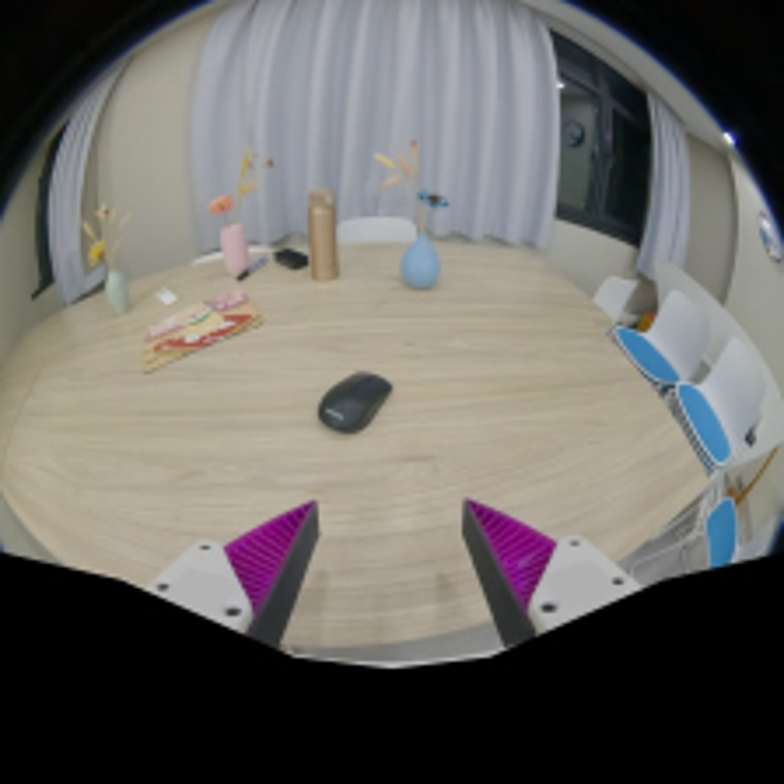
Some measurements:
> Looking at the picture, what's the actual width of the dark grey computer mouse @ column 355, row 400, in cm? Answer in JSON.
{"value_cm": 6}
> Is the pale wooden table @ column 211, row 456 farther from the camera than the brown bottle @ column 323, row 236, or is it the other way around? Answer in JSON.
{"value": "brown bottle"}
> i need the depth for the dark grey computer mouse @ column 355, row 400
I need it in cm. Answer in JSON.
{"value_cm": 35}
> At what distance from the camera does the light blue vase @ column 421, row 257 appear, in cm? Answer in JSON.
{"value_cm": 59}
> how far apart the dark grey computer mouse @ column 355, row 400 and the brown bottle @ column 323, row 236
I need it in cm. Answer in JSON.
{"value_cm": 44}
